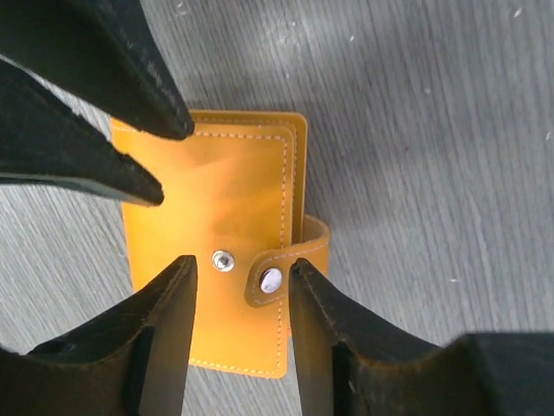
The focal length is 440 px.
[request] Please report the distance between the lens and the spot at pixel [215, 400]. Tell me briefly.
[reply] Estimated at 235 mm.
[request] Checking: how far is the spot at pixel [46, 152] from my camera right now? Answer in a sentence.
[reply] That's 72 mm.
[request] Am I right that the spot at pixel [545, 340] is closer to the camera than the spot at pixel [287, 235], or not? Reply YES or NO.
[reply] YES
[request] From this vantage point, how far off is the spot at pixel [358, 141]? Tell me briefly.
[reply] Around 172 mm.
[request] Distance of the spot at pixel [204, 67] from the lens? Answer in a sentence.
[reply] It's about 167 mm away.
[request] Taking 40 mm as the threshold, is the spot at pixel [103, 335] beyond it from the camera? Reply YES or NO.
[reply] YES
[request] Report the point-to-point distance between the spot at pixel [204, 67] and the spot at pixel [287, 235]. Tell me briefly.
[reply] Roughly 71 mm.
